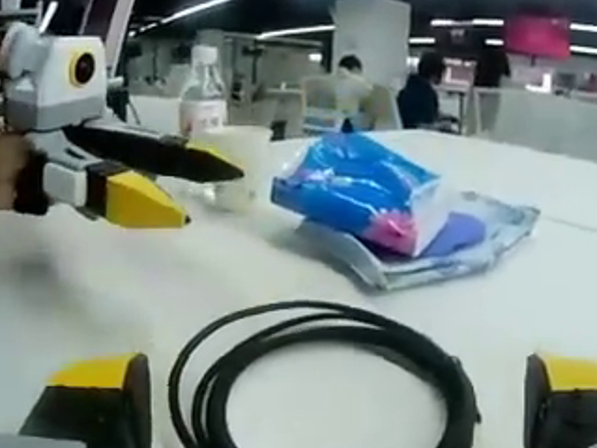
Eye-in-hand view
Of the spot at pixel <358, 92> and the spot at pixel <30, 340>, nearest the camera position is the spot at pixel <30, 340>.
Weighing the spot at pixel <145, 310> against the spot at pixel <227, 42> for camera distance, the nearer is the spot at pixel <145, 310>.
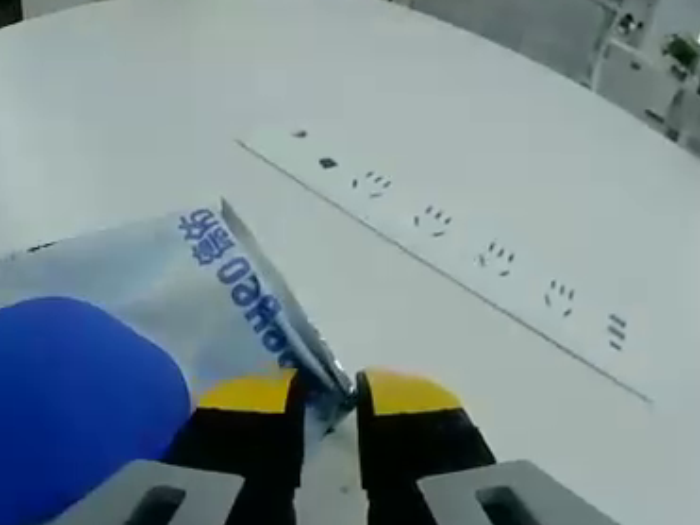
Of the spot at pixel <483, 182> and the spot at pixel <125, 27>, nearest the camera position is the spot at pixel <483, 182>.
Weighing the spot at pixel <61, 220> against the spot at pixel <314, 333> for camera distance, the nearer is the spot at pixel <314, 333>.
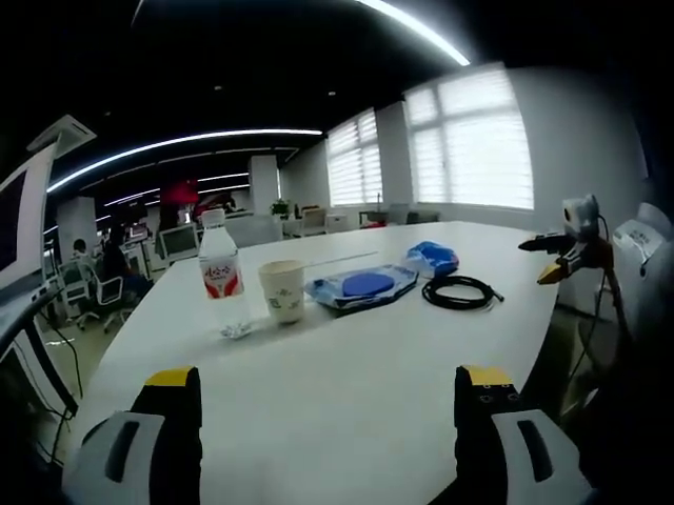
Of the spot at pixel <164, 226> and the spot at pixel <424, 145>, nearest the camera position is the spot at pixel <164, 226>.
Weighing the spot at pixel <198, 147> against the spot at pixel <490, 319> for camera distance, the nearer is the spot at pixel <490, 319>.
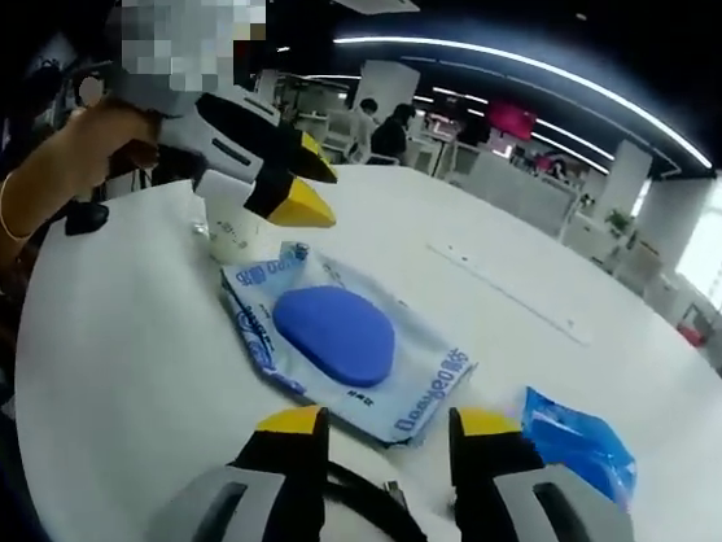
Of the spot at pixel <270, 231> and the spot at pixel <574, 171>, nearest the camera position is the spot at pixel <270, 231>.
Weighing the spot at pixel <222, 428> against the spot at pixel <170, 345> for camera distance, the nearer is the spot at pixel <222, 428>.
